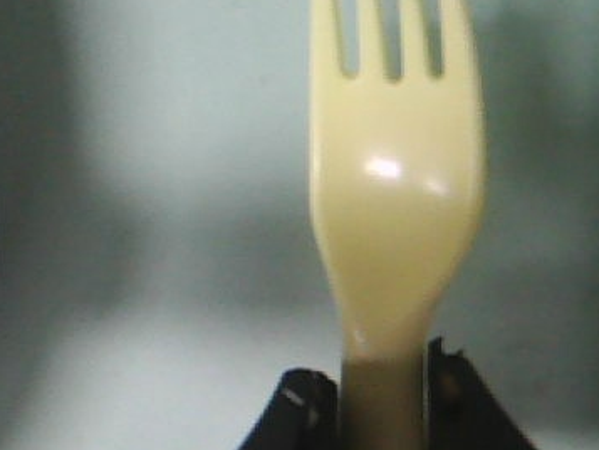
[request] Can you tell how far the spot at pixel (541,197) is from the camera?
1. 2.9 centimeters 2. 14.0 centimeters 3. 6.4 centimeters 4. 1.3 centimeters
[reply] 2. 14.0 centimeters
[request] Measured from the camera, is the spot at pixel (277,402) farther than the spot at pixel (84,156)?
1. No 2. Yes
[reply] 1. No
[request] Which object has the greater depth, the spot at pixel (239,31) or the spot at pixel (415,215)?
1. the spot at pixel (415,215) 2. the spot at pixel (239,31)
[reply] 2. the spot at pixel (239,31)
[request] how far away is the spot at pixel (574,15) from the camera in this shot
1. 20.8 centimeters 2. 8.4 centimeters 3. 5.3 centimeters 4. 13.2 centimeters
[reply] 4. 13.2 centimeters
[request] Q: distance between the spot at pixel (84,156) and the spot at pixel (277,402)?
1. 13.1 centimeters 2. 6.7 centimeters
[reply] 2. 6.7 centimeters
[request] How far do you reckon the spot at pixel (574,15) is from the spot at pixel (541,197)?
1. 3.1 centimeters 2. 1.9 centimeters
[reply] 1. 3.1 centimeters
[request] Is the spot at pixel (395,5) out past 6.8 centimeters from the camera?
1. No 2. Yes
[reply] 2. Yes
